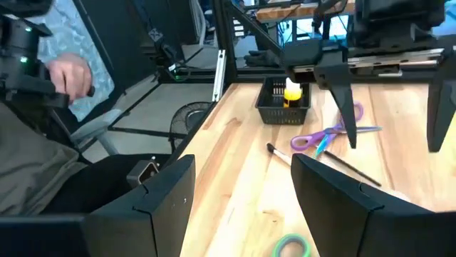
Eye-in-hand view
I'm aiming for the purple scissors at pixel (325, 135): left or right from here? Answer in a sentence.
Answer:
From the hand's current position, the purple scissors at pixel (325, 135) is to the right.
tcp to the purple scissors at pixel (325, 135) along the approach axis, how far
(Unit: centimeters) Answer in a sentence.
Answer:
The axial distance from the jaws to the purple scissors at pixel (325, 135) is 31.4 centimeters.
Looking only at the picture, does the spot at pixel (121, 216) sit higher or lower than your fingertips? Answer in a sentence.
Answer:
The spot at pixel (121, 216) is lower in the picture.
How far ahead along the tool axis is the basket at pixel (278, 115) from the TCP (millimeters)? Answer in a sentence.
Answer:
Moving straight along its axis, the tool tip reaches the level of the basket at pixel (278, 115) after 372 millimeters.
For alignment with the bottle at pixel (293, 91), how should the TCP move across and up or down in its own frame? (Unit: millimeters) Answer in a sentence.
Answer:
It's 120 millimeters to the right and 41 millimeters down in the gripper's frame.
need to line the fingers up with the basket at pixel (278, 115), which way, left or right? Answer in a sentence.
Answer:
For alignment with the basket at pixel (278, 115), the direction of travel is right.
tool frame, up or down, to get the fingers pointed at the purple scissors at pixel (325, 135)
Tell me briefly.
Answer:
Shift down.
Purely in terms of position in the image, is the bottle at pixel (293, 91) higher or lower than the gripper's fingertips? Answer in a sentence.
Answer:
In the image, the bottle at pixel (293, 91) appears higher than the gripper's fingertips.
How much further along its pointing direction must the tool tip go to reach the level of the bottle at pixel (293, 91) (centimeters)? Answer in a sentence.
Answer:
The forward offset of the bottle at pixel (293, 91) from the gripper's fingertips along the approach axis is 35.9 centimeters.
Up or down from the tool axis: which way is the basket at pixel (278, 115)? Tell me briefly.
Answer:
Go down.
